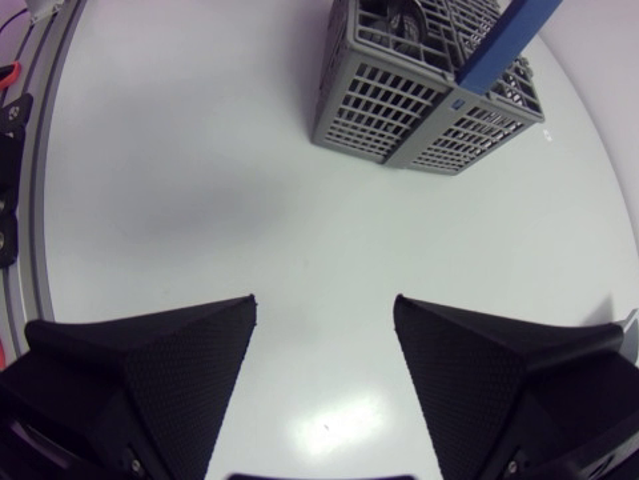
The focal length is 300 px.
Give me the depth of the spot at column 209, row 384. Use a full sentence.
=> Seen from the camera, the spot at column 209, row 384 lies at a depth of 7.5 centimeters.
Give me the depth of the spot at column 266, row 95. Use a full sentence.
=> Seen from the camera, the spot at column 266, row 95 lies at a depth of 24.8 centimeters.
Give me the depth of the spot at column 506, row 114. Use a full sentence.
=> Seen from the camera, the spot at column 506, row 114 lies at a depth of 15.8 centimeters.
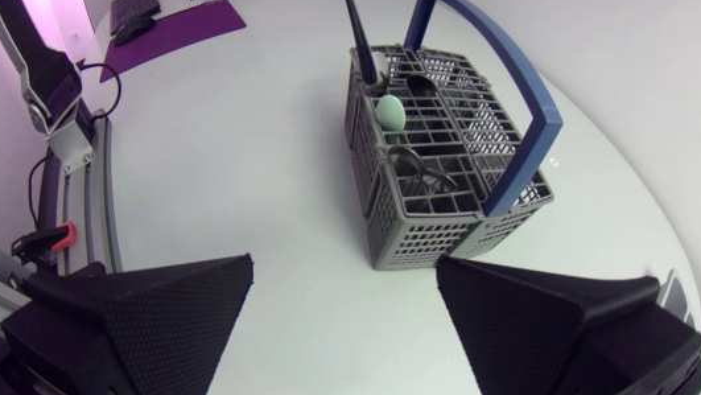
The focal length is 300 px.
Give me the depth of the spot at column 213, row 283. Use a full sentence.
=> Seen from the camera, the spot at column 213, row 283 lies at a depth of 8.2 centimeters.
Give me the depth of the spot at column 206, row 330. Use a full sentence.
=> Seen from the camera, the spot at column 206, row 330 lies at a depth of 7.6 centimeters.
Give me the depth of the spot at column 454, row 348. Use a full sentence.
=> Seen from the camera, the spot at column 454, row 348 lies at a depth of 25.8 centimeters.
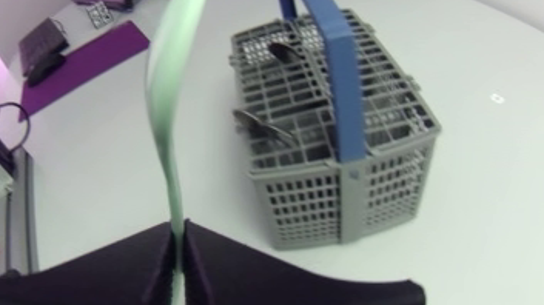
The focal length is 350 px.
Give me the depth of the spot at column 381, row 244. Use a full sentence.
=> Seen from the camera, the spot at column 381, row 244 lies at a depth of 31.3 centimeters.
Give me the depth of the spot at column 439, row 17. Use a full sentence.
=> Seen from the camera, the spot at column 439, row 17 lies at a depth of 56.0 centimeters.
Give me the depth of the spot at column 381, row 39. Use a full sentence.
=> Seen from the camera, the spot at column 381, row 39 lies at a depth of 54.4 centimeters.
